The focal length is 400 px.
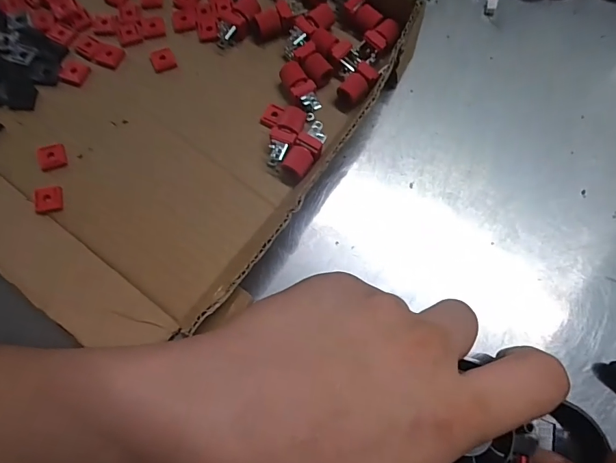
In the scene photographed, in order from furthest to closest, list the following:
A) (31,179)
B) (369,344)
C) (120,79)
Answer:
1. (120,79)
2. (31,179)
3. (369,344)

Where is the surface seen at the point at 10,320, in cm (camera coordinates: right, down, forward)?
(-18.0, 5.4, 24.2)

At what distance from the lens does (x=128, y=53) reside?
0.800ft

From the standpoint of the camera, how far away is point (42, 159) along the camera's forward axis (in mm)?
219

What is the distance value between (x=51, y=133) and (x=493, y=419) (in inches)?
10.07

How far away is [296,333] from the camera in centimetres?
14.0

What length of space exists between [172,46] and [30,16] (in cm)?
9.1

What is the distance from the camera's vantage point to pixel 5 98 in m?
0.23

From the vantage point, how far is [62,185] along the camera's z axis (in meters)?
0.22

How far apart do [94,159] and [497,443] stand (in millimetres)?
242

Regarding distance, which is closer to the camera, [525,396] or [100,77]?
[525,396]

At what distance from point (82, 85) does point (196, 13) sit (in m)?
0.08

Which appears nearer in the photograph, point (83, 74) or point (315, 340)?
point (315, 340)

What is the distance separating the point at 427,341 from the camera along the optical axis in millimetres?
139

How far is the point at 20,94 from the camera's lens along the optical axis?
229 millimetres

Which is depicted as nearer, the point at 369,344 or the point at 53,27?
the point at 369,344

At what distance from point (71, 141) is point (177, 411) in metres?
0.18

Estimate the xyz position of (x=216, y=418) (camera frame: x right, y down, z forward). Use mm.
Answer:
(-27, 55, 118)

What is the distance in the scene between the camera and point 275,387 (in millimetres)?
128

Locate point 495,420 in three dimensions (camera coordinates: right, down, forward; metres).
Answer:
(0.063, 0.064, 0.135)

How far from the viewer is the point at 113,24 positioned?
0.812 ft

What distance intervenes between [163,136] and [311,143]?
0.288 feet

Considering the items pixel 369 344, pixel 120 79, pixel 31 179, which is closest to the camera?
pixel 369 344
